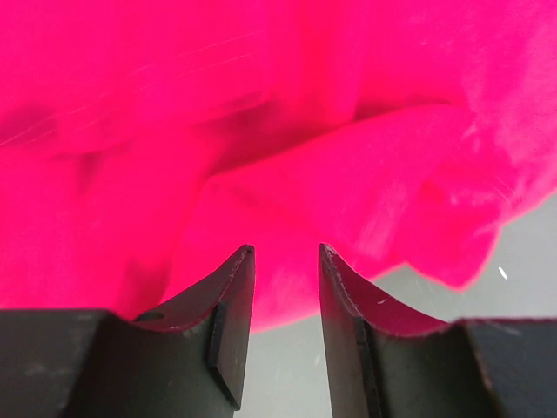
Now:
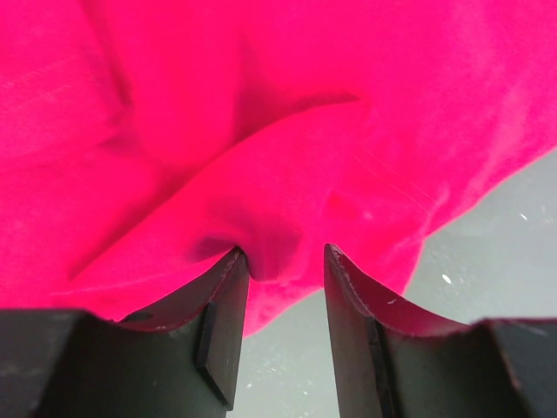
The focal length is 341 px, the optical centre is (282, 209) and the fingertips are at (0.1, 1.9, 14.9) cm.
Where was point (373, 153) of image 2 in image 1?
[462, 148]
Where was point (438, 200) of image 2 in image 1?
[515, 191]
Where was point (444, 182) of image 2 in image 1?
[519, 176]
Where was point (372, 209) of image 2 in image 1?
[458, 195]
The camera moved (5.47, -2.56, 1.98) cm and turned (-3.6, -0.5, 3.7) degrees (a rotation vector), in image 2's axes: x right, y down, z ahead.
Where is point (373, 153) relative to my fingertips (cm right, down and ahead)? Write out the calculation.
In image 1: (462, 148)
Lens distortion: small
With the camera's turn undone = (462, 148) rotated by (3.6, 0.5, -3.7) degrees = (463, 113)
Shift in x = 463 - 373 = 90 px
Pixels from centre = 463 - 282 = 181 px
Depth = (focal length * move right - pixels from centre * move ahead) / shift = (341 * 5.47 - 181 * 1.98) / 90 = (1865.27 - 358.38) / 90 = 1506.89 / 90 = 16.7 cm
Right of the camera = (x - centre x) * depth / focal length = (373 - 282) * 16.7 / 341 = 4.5 cm
Down from the camera = (y - centre y) * depth / focal length = (153 - 209) * 16.7 / 341 = -2.7 cm
From the fingertips = (right, down, depth) - fingertips = (4.5, -2.7, 16.7) - (0.1, 1.9, 14.9) = (4.4, -4.6, 1.8) cm
Would closing now pinch that exact spot? no
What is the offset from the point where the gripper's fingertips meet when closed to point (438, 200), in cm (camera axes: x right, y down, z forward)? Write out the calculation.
In image 1: (515, 191)
Lens distortion: small
With the camera's turn undone = (515, 191) rotated by (3.6, 0.5, -3.7) degrees = (519, 154)
Shift in x = 519 - 438 = 81 px
Pixels from centre = 519 - 282 = 237 px
Depth = (focal length * move right - pixels from centre * move ahead) / shift = (341 * 5.47 - 237 * 1.98) / 81 = (1865.27 - 469.26) / 81 = 1396.01 / 81 = 17.2 cm
Right of the camera = (x - centre x) * depth / focal length = (438 - 282) * 17.2 / 341 = 7.9 cm
Down from the camera = (y - centre y) * depth / focal length = (200 - 209) * 17.2 / 341 = -0.5 cm
From the fingertips = (right, down, depth) - fingertips = (7.9, -0.5, 17.2) - (0.1, 1.9, 14.9) = (7.8, -2.4, 2.3) cm
Would closing now pinch that exact spot? no
